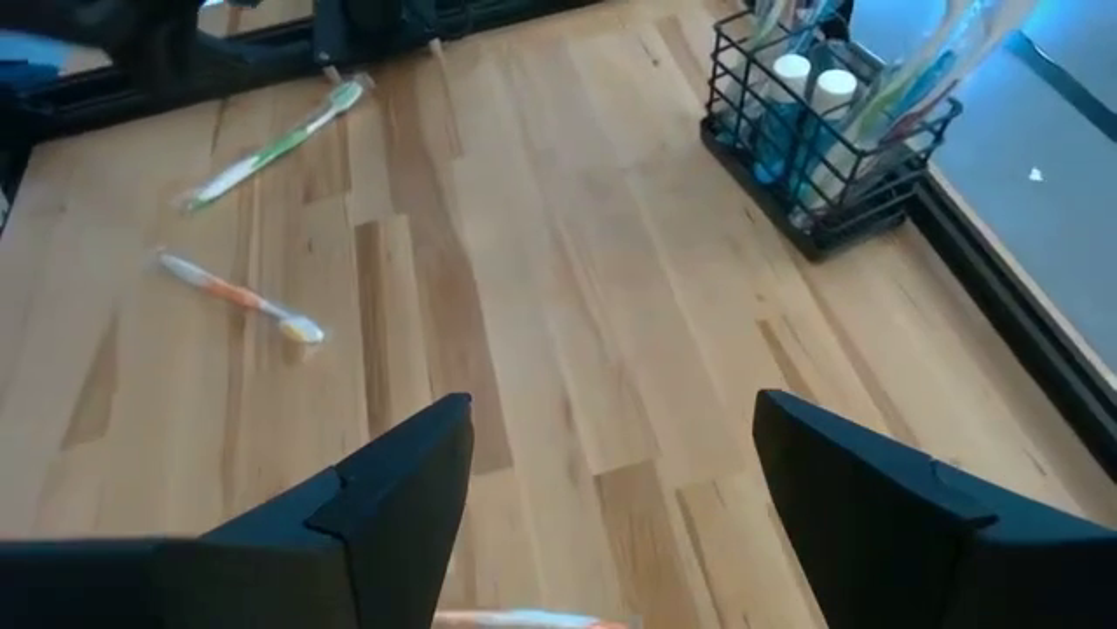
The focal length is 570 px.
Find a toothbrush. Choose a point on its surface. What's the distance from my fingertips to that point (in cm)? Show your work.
Where the fingertips would meet: at (623, 410), depth ~ 10.9 cm
Toothbrush: at (342, 96), depth ~ 53.5 cm
Forward = object depth - fingertip depth = 53.5 - 10.9 = 42.6 cm
Right of the fingertips ~ -22.6 cm
Down from the fingertips ~ -22.5 cm
Total distance = sqrt(forward**2 + right**2 + down**2) = sqrt(42.6**2 + (-22.6)**2 + (-22.5)**2) = 53.2 cm
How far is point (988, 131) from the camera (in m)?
1.561
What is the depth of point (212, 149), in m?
0.533
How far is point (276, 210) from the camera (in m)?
0.482
